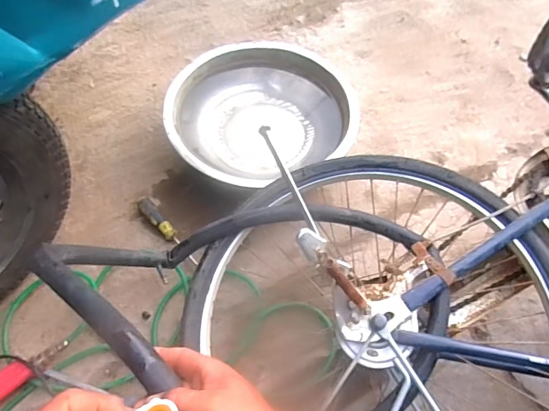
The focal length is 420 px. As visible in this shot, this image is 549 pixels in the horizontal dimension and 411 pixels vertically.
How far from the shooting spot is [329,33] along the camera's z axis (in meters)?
1.12

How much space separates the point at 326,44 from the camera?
109.5 cm

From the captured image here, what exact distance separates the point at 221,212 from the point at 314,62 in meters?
0.39

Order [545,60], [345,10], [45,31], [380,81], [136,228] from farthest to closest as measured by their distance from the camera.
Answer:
1. [345,10]
2. [380,81]
3. [136,228]
4. [545,60]
5. [45,31]

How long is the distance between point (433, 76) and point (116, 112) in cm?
77.9

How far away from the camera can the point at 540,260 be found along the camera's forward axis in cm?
58.4

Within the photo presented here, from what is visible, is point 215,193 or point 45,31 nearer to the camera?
point 45,31

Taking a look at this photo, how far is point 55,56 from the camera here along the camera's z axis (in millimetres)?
485

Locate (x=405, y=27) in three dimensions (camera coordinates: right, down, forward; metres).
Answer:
(0.366, -0.496, 1.158)

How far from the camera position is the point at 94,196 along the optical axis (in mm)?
809

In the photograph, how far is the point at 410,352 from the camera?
20.91 inches

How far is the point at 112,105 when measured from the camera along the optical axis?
94.3cm

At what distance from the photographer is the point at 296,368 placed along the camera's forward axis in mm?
677

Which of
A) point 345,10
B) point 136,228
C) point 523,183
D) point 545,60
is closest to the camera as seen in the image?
point 545,60

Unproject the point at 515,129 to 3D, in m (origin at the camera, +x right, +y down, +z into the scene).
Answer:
(0.569, -0.180, 0.979)

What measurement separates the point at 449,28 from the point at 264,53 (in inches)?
23.68

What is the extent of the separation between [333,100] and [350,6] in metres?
0.48

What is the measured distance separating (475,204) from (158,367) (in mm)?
506

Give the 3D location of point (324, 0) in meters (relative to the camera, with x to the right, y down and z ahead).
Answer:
(0.145, -0.598, 1.209)

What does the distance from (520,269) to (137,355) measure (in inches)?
22.54

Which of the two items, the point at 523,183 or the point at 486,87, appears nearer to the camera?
the point at 523,183

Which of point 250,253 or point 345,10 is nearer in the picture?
point 250,253

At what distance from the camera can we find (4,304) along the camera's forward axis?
0.69 m
